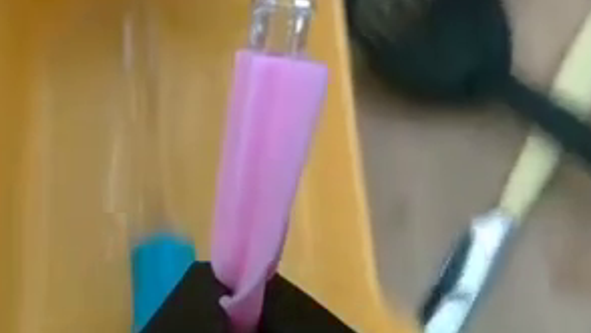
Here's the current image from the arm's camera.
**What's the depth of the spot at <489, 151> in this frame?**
28.4 cm

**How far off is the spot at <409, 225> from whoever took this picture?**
26.9 cm

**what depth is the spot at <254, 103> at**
8.9 cm

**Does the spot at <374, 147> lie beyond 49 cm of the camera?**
no

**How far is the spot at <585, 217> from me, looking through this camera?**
27.8 cm

